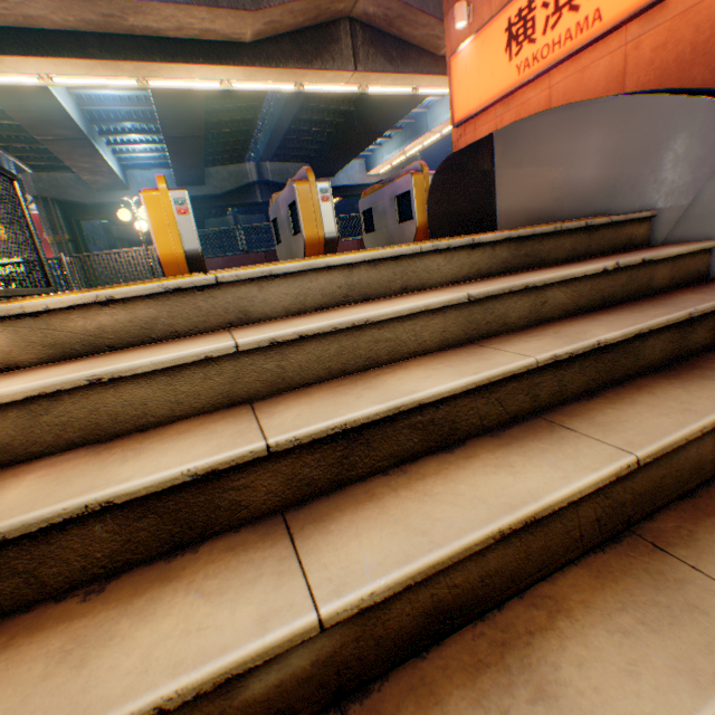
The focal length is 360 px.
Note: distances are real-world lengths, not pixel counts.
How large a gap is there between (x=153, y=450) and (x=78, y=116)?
2277 centimetres

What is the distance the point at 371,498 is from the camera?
3.52 feet

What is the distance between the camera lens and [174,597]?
83 centimetres

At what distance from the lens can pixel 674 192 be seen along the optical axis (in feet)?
7.91

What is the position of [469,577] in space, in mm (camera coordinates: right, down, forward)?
(290, 568, 924)

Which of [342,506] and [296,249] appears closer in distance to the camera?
[342,506]

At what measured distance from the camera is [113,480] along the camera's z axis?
916 mm

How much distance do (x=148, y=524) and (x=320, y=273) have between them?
1.21m

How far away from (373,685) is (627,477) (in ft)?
3.09

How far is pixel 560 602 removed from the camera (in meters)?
0.97

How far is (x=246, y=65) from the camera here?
11086 mm

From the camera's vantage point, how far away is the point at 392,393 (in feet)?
3.97

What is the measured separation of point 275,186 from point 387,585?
35727 millimetres

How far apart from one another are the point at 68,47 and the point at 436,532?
47.5ft

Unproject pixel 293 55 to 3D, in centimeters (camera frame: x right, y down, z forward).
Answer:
(-207, -975, 1153)

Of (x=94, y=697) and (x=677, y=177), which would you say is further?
(x=677, y=177)

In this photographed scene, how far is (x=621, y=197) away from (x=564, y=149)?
0.67m

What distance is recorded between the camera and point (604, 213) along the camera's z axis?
2844mm

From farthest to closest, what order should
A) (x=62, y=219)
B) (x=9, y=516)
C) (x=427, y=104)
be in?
(x=62, y=219), (x=427, y=104), (x=9, y=516)

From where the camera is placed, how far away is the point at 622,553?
42.9 inches

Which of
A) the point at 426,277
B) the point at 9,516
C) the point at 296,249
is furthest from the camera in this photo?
the point at 296,249

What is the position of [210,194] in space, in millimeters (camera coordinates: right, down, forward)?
(-12046, -13328, 29312)

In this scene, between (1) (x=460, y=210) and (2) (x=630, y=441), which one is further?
(1) (x=460, y=210)
